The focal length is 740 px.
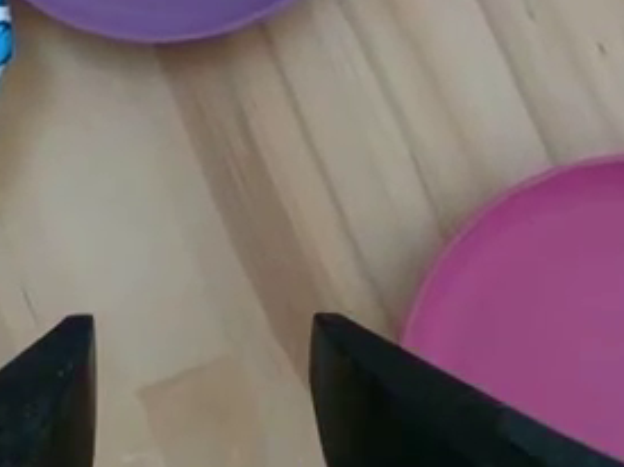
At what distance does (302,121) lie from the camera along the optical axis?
0.344 meters

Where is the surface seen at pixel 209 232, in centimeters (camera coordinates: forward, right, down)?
(33.5, -4.7, -0.1)

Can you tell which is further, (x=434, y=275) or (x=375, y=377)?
(x=434, y=275)

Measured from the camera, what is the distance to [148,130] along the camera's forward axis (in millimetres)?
335

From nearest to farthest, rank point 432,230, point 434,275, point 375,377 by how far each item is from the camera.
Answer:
1. point 375,377
2. point 434,275
3. point 432,230

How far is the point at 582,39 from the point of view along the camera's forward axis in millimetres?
362

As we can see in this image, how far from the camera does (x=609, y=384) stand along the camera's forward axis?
13.70 inches

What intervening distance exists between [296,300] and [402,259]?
51 millimetres

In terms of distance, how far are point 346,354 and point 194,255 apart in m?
0.246

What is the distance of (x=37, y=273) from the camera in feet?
1.062

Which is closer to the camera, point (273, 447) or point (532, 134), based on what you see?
point (273, 447)

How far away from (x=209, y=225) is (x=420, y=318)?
9.9cm

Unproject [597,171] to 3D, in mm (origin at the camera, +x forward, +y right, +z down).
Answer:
(335, 114, -26)

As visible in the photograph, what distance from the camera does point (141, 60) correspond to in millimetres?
337

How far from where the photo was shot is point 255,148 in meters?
0.341

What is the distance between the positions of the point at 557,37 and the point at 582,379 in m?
0.152

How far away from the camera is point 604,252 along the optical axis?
1.151 feet

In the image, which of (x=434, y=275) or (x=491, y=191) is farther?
(x=491, y=191)

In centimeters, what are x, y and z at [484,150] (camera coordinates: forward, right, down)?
(35.3, 7.4, -3.7)

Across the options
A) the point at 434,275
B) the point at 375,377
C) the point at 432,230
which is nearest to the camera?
the point at 375,377

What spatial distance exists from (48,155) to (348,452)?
0.895ft

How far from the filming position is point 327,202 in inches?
13.49
